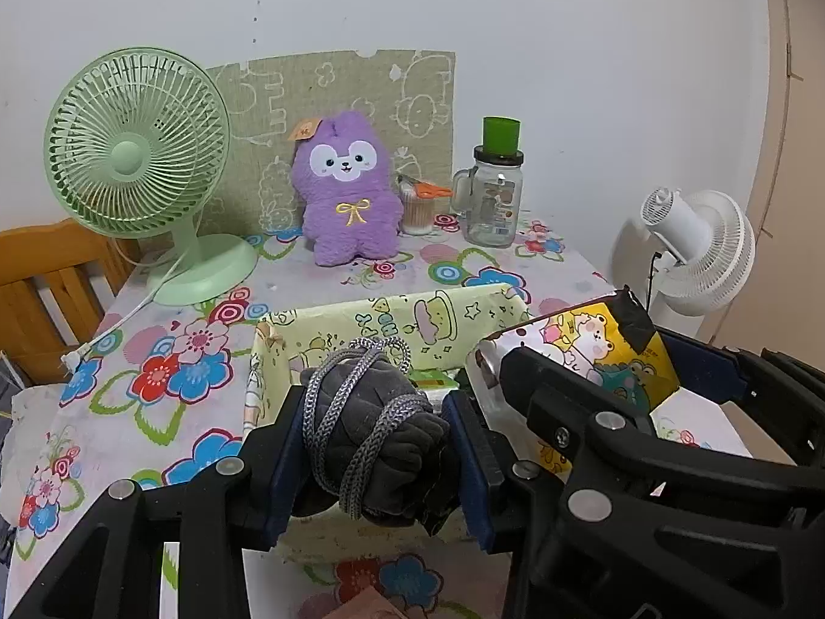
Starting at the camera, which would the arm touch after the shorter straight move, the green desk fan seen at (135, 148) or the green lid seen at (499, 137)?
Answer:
the green desk fan
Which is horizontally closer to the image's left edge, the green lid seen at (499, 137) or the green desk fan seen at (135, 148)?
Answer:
the green desk fan
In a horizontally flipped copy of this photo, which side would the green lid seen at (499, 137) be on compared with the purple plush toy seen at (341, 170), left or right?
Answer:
left
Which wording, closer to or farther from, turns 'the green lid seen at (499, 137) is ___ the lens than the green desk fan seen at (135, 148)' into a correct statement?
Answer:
farther from
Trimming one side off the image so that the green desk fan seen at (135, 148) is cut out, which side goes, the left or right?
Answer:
left
